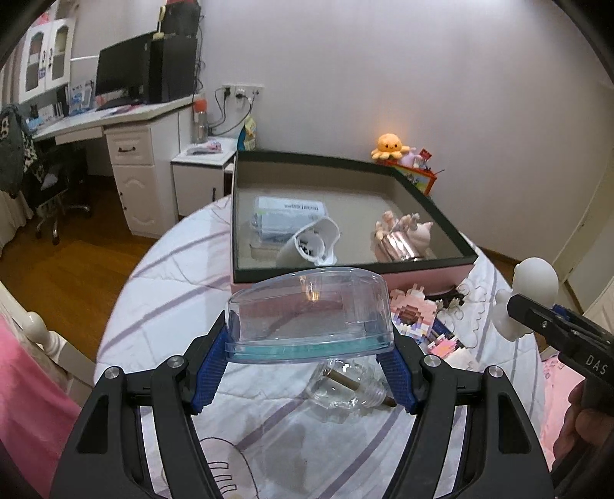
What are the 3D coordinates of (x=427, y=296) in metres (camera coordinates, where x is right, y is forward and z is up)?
(0.144, 0.240, -0.050)

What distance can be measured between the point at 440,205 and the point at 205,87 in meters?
1.737

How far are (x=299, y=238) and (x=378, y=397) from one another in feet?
0.504

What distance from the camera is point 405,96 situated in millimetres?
1035

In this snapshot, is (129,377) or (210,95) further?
(210,95)

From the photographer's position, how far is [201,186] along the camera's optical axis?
1.112 metres

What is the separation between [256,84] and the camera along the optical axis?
1.069 meters

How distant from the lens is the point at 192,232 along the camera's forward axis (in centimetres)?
25.9

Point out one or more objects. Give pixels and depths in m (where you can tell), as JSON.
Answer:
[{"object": "open box", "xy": [246, 215], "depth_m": 0.294}, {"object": "clear plastic case", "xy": [311, 315]}]

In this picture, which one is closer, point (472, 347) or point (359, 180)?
point (472, 347)

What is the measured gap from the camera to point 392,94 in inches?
41.03

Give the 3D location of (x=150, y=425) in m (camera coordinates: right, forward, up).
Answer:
(-0.106, 0.107, -0.122)

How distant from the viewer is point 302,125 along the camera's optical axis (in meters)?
1.226

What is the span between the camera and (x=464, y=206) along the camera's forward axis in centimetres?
143.8

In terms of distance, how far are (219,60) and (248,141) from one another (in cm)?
56.1

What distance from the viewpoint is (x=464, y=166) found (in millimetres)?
1244

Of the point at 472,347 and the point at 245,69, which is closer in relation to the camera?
the point at 472,347

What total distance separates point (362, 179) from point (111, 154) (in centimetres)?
116.3
